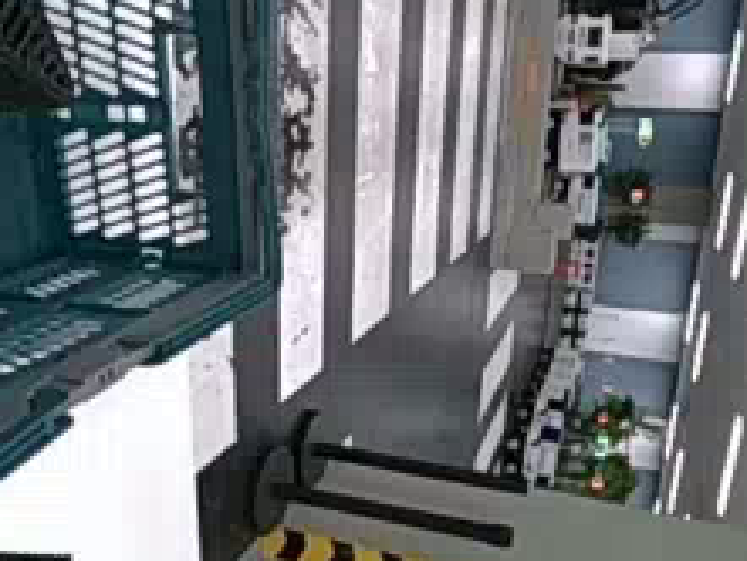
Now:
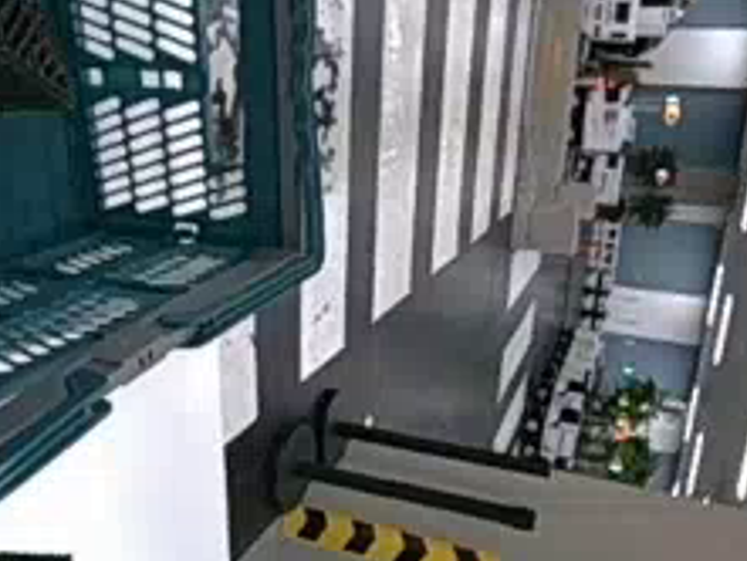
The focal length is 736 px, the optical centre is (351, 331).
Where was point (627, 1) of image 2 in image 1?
[598, 26]
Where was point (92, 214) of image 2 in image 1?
[61, 241]
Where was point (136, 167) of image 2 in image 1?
[104, 195]
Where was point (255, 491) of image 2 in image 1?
[233, 513]
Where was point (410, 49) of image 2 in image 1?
[386, 73]
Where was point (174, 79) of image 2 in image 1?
[138, 113]
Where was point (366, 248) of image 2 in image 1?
[344, 269]
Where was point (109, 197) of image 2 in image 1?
[77, 224]
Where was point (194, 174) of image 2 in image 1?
[158, 201]
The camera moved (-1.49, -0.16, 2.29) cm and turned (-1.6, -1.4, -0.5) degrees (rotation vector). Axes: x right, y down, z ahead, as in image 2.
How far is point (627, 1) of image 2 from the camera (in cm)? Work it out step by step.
In image 1: (598, 26)
Lens distortion: small
Corrected for the turn = (598, 26) rotated by (1.6, 1.4, 0.5) degrees = (624, 1)
Disparity in x = 624 - 627 = -3 px, too small to triangulate
Estimated depth: about 795.3 cm
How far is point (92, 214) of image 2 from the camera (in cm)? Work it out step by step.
In image 1: (61, 241)
Lens distortion: small
Corrected for the turn = (61, 241) rotated by (1.6, 1.4, 0.5) degrees = (81, 219)
Disparity in x = 81 - 92 = -11 px
Pixels from centre = 81 - 351 = -270 px
Depth = (focal length * move right - pixels from centre * move ahead) / disparity = (736 * (-1.49) - (-270) * 2.29) / (-11) = (-1096.64 - (-618.3)) / (-11) = -478.34 / (-11) = 43.5 cm
